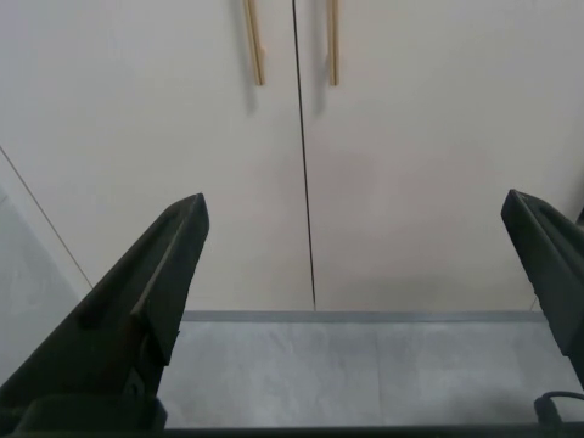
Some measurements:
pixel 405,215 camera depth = 0.565 metres
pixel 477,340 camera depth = 0.783 metres
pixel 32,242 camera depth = 0.668 metres
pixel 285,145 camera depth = 0.505 metres
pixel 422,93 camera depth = 0.441 metres
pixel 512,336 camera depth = 0.779 metres
